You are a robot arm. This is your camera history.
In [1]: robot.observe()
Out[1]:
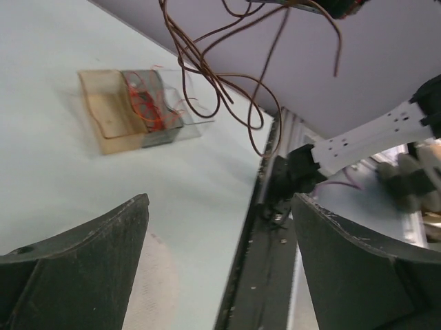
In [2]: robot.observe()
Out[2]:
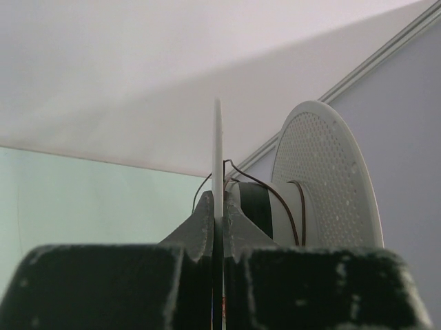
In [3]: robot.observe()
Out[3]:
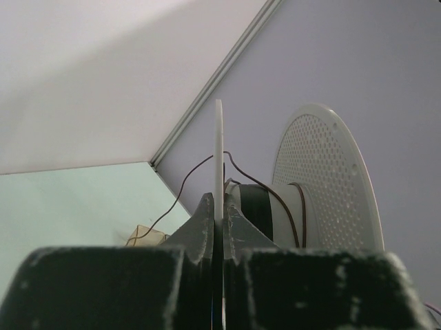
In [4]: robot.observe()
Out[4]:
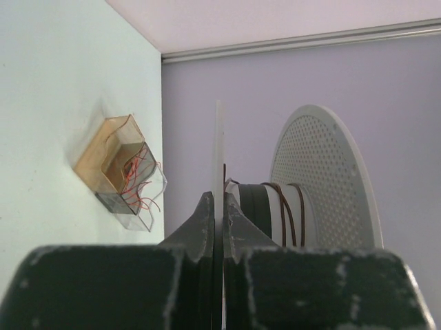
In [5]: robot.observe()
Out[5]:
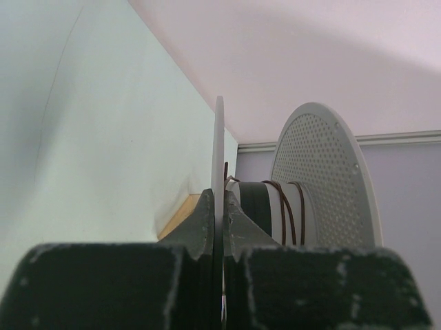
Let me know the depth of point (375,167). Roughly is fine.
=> approx. 865 mm
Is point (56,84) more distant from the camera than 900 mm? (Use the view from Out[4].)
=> no
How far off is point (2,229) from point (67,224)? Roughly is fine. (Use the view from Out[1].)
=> approx. 82 mm
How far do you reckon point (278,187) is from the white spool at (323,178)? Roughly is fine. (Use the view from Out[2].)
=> approx. 35 mm
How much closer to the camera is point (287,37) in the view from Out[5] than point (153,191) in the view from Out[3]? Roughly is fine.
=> 410 mm
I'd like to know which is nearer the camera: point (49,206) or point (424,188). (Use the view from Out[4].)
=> point (49,206)
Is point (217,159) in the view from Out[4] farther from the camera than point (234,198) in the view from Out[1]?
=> no
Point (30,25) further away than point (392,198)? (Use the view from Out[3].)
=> no
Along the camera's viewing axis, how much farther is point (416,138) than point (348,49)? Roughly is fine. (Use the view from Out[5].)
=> approx. 288 mm
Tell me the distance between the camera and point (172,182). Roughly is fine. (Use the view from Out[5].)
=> approx. 592 mm
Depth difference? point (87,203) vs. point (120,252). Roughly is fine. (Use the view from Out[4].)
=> approx. 504 mm
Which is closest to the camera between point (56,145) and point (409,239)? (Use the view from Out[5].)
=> point (56,145)
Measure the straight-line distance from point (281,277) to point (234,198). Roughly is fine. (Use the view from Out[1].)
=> approx. 191 mm
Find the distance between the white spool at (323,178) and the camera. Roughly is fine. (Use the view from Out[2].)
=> approx. 164 mm
